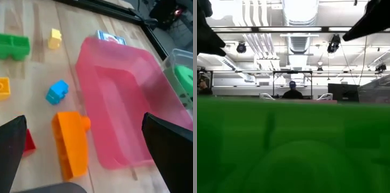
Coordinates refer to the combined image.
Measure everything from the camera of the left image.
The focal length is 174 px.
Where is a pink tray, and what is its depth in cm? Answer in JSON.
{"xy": [126, 102], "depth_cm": 38.3}
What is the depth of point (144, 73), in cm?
42.6
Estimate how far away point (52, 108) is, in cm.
30.2
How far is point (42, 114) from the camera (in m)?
0.29
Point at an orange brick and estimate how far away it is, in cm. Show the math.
Pixel: (70, 141)
Edge pixels: (68, 111), (81, 175)
Apparent size = sqrt((81 - 68)**2 + (175 - 111)**2) = 65 px
Real size ~ 9.2 cm
Depth = focal length * real size / apparent size = 174 * 9.2 / 65 = 24.6 cm
